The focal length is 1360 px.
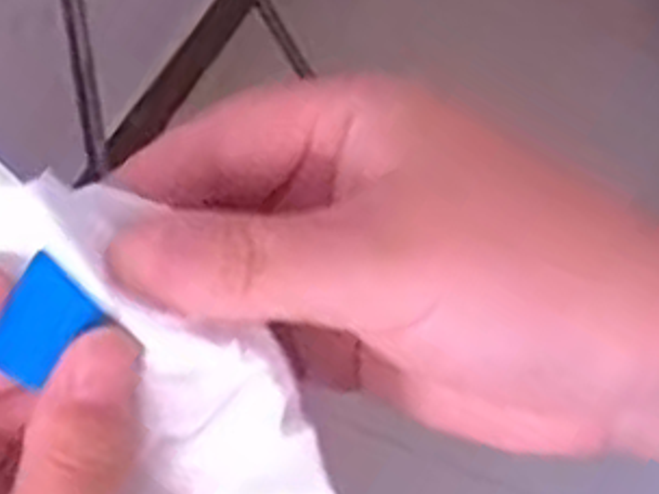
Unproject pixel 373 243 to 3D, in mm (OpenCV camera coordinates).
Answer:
(9, -1, 285)

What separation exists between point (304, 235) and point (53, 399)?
61 millimetres

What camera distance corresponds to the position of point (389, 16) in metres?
1.995

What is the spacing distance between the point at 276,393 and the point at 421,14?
5.754 ft

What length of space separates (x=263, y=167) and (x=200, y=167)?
14 millimetres

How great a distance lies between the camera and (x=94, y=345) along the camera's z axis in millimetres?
273

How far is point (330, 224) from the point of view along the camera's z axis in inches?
11.23

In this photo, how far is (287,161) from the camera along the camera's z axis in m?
0.302

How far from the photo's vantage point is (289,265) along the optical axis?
281mm

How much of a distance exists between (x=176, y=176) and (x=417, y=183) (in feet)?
0.178

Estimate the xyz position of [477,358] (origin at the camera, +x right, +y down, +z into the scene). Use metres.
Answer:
(0.031, 0.023, 0.289)

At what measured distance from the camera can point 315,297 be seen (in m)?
0.284

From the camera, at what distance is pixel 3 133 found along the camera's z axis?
1.294 metres

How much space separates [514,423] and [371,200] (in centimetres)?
6.2

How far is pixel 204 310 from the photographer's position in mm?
281

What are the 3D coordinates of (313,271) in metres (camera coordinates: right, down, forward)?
(-0.003, 0.005, 0.283)

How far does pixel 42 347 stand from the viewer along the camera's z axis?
0.280 metres
